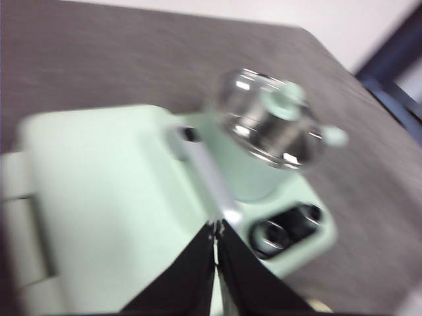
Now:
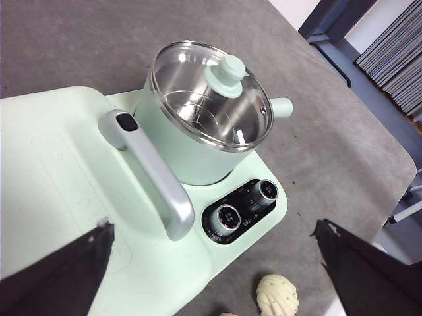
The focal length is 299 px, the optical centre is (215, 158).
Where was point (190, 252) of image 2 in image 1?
hidden
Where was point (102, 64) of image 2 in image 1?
[168, 91]
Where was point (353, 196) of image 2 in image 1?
[406, 238]
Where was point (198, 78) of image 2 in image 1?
[253, 105]
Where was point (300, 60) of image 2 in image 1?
[352, 99]
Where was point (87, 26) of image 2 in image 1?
[158, 59]
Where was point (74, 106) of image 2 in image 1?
[146, 120]
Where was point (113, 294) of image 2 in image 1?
hidden
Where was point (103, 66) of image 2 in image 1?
[168, 93]
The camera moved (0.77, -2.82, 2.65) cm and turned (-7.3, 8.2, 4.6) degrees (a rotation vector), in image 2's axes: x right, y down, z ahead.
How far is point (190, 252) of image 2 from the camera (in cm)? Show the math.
Match in image 1: hidden, so can't triangulate
Estimated depth ≈ 29.1 cm
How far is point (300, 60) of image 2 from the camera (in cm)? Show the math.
Match in image 1: (352, 99)
Lens distortion: small
With the camera's turn undone = (352, 99) rotated by (7.3, -8.2, -4.6) degrees = (300, 53)
Parallax in y = 53 − 60 = -7 px, too small to triangulate
Estimated depth ≈ 84.6 cm
